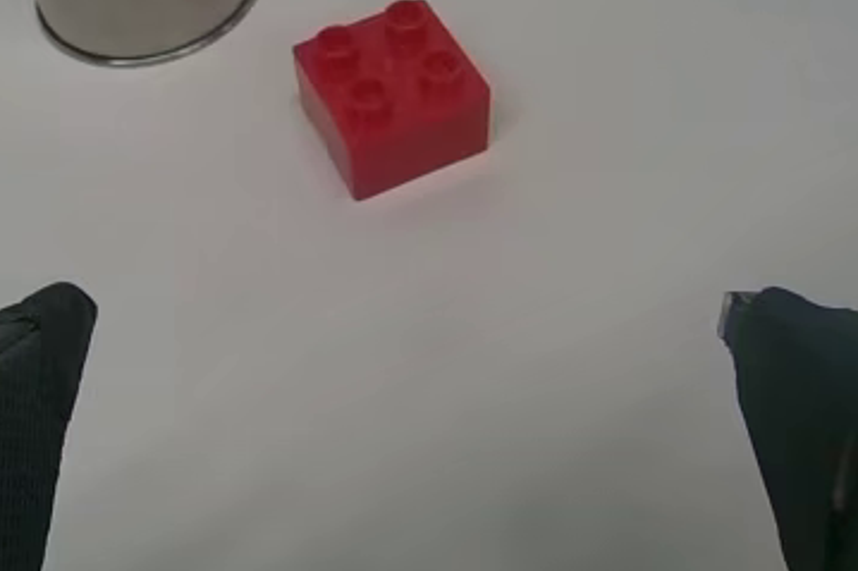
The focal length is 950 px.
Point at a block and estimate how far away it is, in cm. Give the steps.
Pixel: (393, 94)
Edges: (316, 126), (471, 63)
Span in the image = √((471 - 316)² + (126 - 63)²) = 167 px
Actual span ≈ 3.4 cm
Depth = focal length × actual span / span in the image = 950 × 3.4 / 167 = 19.3 cm
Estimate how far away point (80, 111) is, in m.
0.221
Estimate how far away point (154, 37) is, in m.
0.222
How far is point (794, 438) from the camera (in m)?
0.084
